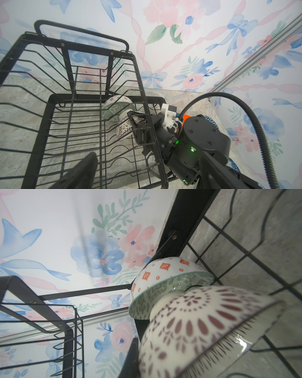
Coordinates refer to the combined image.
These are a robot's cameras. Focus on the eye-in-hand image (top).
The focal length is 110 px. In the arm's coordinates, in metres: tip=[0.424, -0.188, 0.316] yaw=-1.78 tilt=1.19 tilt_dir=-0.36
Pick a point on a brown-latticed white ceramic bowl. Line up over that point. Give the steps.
Brown-latticed white ceramic bowl: at (124, 130)
Where the gripper would land: (111, 181)
Error right in the image ≈ 0.002 m
Error up in the image ≈ 0.097 m
Image right, in the arm's axes = (cos(yaw), sin(yaw)) = (cos(-1.78), sin(-1.78)) = (-0.208, -0.978)
Image up, in the arm's axes = (-sin(yaw), cos(yaw)) = (0.978, -0.208)
Move = error right × image right + error up × image up = 0.002 × (-0.208, -0.978) + 0.097 × (0.978, -0.208) = (0.094, -0.022) m
New position = tip + move = (0.424, -0.188) + (0.094, -0.022) = (0.518, -0.210) m
Distance to move = √(0.094² + (-0.022)²) = 0.097 m
Lined up before moving (within 0.02 m)? 0.097 ≥ 0.02, so no
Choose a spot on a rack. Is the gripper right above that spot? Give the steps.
Rack: at (49, 104)
Where the gripper would land: (111, 181)
Error right in the image ≈ -0.214 m
Error up in the image ≈ 0.163 m
Image right, in the arm's axes = (cos(yaw), sin(yaw)) = (cos(-1.78), sin(-1.78)) = (-0.208, -0.978)
Image up, in the arm's axes = (-sin(yaw), cos(yaw)) = (0.978, -0.208)
Move = error right × image right + error up × image up = -0.214 × (-0.208, -0.978) + 0.163 × (0.978, -0.208) = (0.204, 0.175) m
New position = tip + move = (0.424, -0.188) + (0.204, 0.175) = (0.628, -0.013) m
Distance to move = √(0.204² + 0.175²) = 0.269 m
Lined up (within 0.02 m)? 0.269 ≥ 0.02, so no
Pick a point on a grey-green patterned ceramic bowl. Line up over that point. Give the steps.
Grey-green patterned ceramic bowl: at (112, 112)
Where the gripper would land: (111, 181)
Error right in the image ≈ -0.038 m
Error up in the image ≈ 0.193 m
Image right, in the arm's axes = (cos(yaw), sin(yaw)) = (cos(-1.78), sin(-1.78)) = (-0.208, -0.978)
Image up, in the arm's axes = (-sin(yaw), cos(yaw)) = (0.978, -0.208)
Move = error right × image right + error up × image up = -0.038 × (-0.208, -0.978) + 0.193 × (0.978, -0.208) = (0.197, -0.003) m
New position = tip + move = (0.424, -0.188) + (0.197, -0.003) = (0.621, -0.191) m
Distance to move = √(0.197² + (-0.003)²) = 0.197 m
Lined up before moving (within 0.02 m)? 0.197 ≥ 0.02, so no
